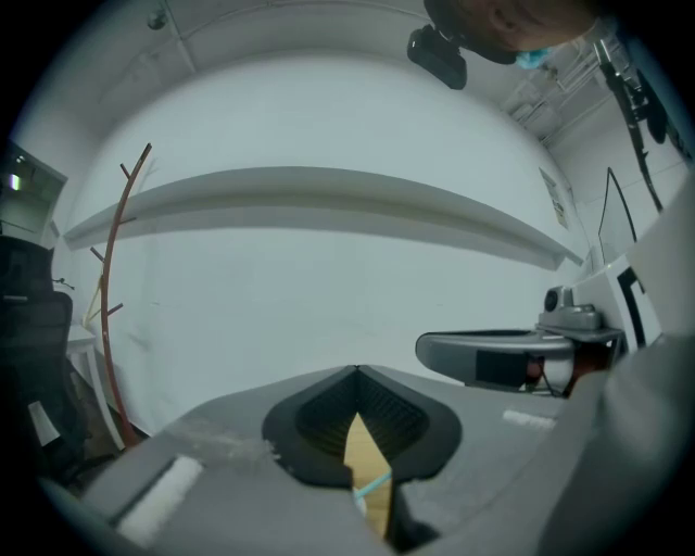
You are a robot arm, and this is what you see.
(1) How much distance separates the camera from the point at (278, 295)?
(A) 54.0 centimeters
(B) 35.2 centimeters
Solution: A
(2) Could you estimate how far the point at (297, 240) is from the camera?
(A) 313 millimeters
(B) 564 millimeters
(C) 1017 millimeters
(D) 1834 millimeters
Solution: B
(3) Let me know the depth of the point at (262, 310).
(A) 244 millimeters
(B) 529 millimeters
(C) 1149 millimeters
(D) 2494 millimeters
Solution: B
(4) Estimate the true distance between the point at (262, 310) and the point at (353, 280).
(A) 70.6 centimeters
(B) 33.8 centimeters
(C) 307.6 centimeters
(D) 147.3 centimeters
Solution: B
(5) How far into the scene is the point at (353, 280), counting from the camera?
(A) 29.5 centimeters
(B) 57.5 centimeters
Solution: B
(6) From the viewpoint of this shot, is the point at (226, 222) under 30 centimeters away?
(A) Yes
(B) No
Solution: B
